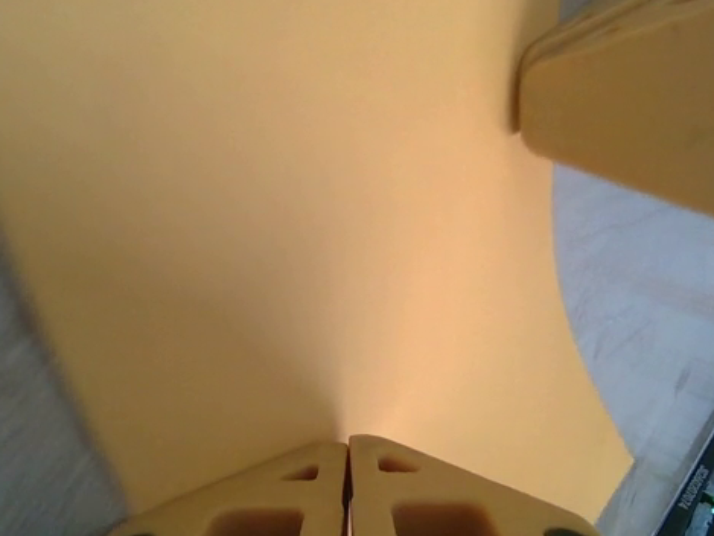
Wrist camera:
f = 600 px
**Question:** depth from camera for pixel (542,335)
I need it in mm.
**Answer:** 147

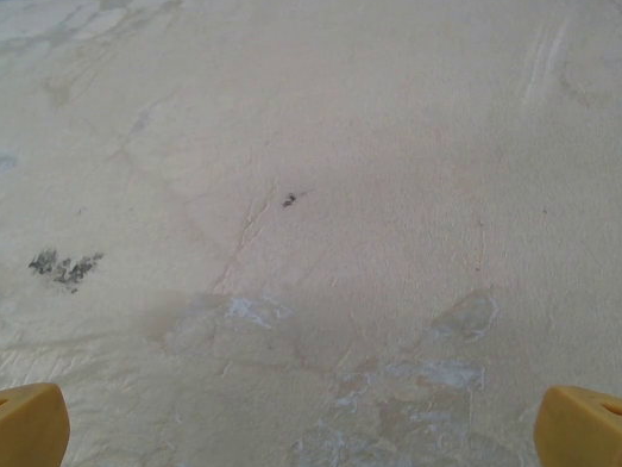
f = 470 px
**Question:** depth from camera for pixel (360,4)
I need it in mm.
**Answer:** 305

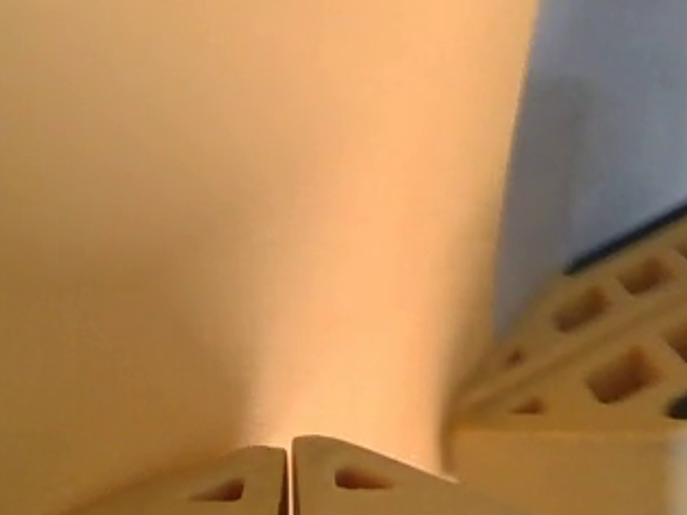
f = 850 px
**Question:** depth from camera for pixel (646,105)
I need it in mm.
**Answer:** 178

